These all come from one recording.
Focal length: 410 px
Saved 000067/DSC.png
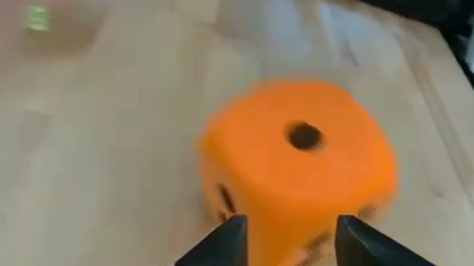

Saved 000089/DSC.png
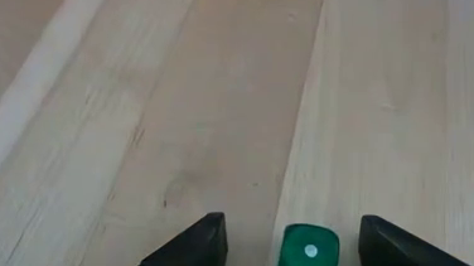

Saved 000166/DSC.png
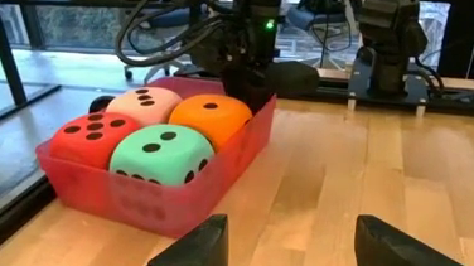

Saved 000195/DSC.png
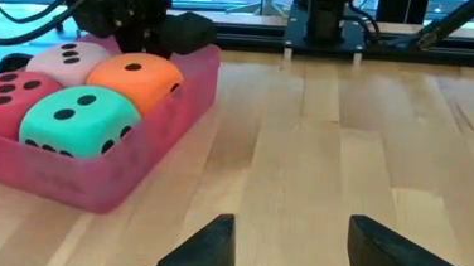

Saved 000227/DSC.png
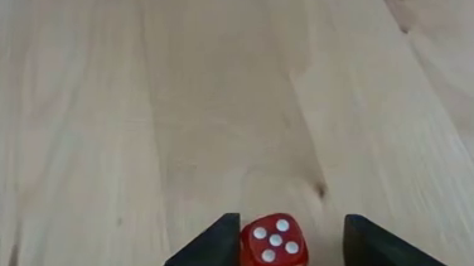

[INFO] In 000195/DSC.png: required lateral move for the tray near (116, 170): left
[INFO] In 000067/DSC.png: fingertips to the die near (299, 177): 8.0 cm
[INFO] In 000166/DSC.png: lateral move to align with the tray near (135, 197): 11.9 cm left
